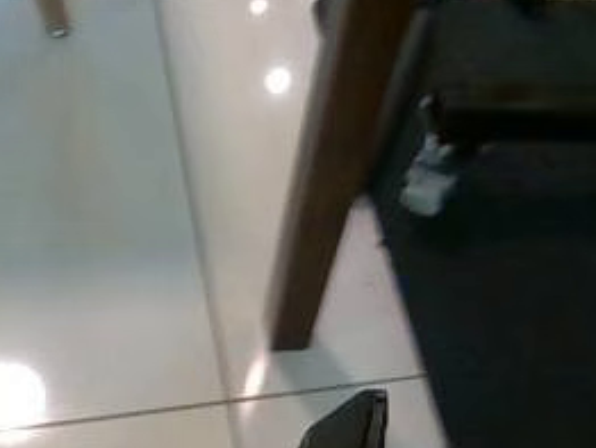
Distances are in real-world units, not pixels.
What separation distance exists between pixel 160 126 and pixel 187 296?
227 mm

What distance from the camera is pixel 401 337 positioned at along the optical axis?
0.957m

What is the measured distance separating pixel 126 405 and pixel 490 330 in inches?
14.47

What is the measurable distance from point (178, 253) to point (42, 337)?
160 millimetres

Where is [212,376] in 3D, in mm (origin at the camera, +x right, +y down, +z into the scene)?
(-81, 148, 906)

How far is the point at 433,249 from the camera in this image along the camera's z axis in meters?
0.994

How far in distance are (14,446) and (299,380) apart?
265 millimetres

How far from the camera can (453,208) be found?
3.371 ft

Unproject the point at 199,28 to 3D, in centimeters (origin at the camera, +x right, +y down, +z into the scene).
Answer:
(-11.8, -23.9, 118.8)

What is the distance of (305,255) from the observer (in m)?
0.803

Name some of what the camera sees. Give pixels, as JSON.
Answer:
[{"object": "black mat", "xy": [594, 355]}]

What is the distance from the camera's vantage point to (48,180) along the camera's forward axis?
100.9cm

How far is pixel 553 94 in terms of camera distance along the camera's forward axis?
96.3 cm

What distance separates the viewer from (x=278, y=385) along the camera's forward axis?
2.981 ft

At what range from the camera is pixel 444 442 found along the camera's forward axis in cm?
88.7
